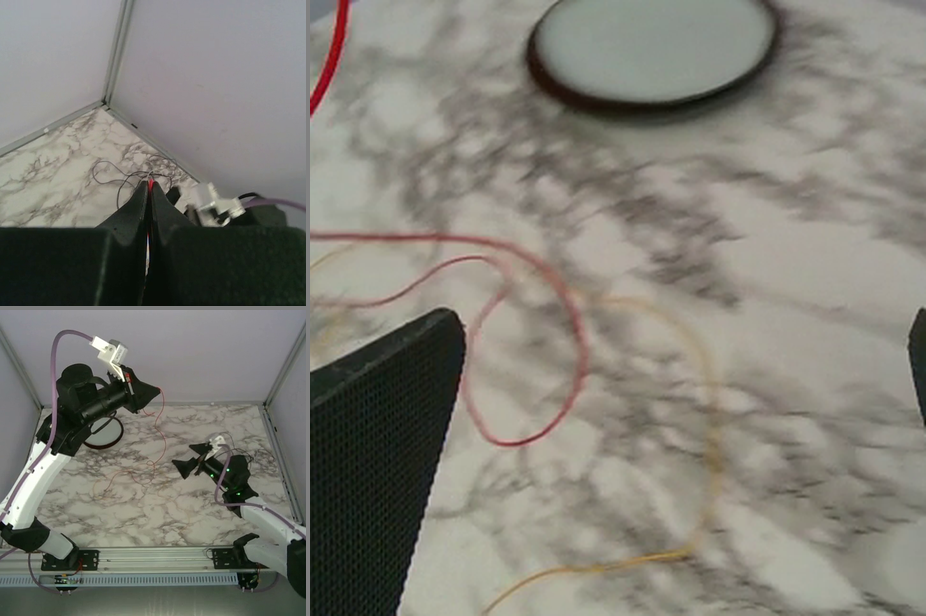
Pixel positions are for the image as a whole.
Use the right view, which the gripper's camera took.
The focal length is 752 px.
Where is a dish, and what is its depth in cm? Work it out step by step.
Position in the image: (654, 41)
Endpoints: (523, 50), (783, 34)
Size in the image = sqrt((783 - 523)^2 + (50 - 34)^2) = 260 px
Physical size ≈ 20.1 cm
Depth = focal length * physical size / size in the image = 752 * 20.1 / 260 = 58.1 cm
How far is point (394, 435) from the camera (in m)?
0.118
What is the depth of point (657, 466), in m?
0.367
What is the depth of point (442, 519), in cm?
36.0
